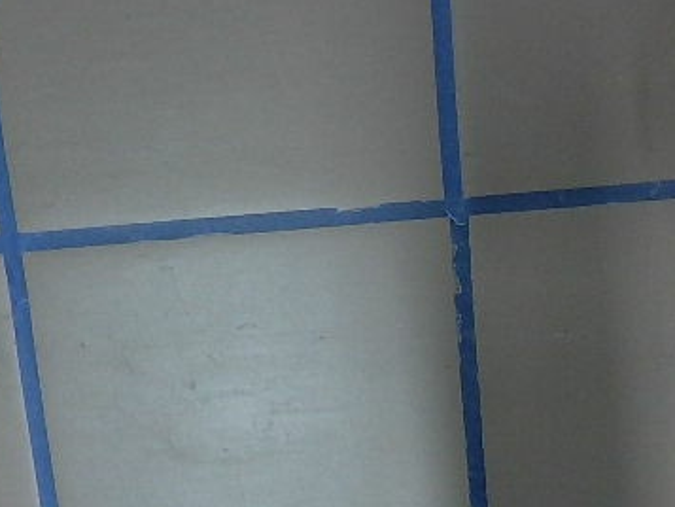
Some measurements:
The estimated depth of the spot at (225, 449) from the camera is 48.6cm.
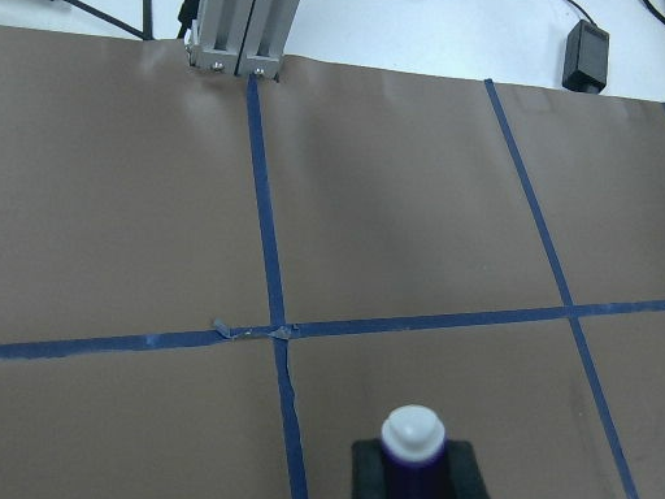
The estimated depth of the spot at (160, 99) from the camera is 44.6cm.
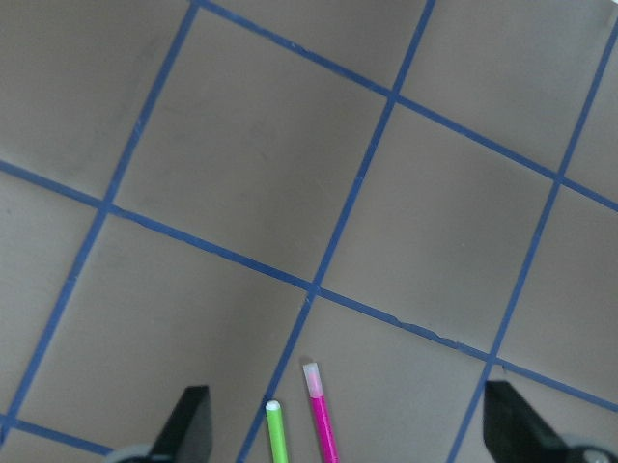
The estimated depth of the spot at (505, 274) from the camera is 54.9cm.
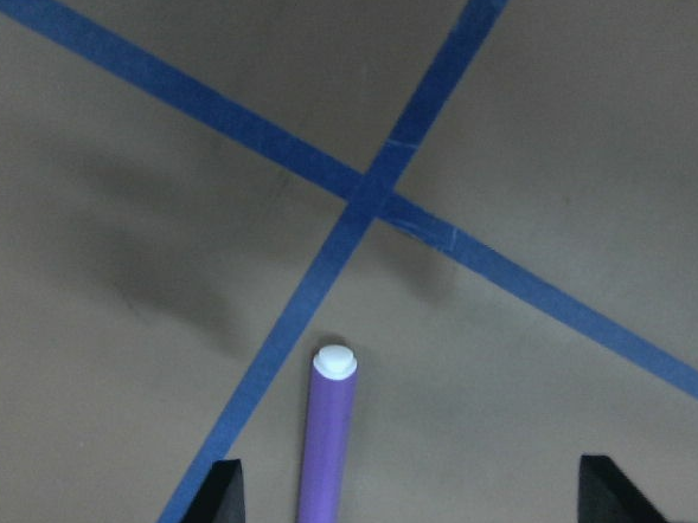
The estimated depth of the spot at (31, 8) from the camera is 14.8cm.
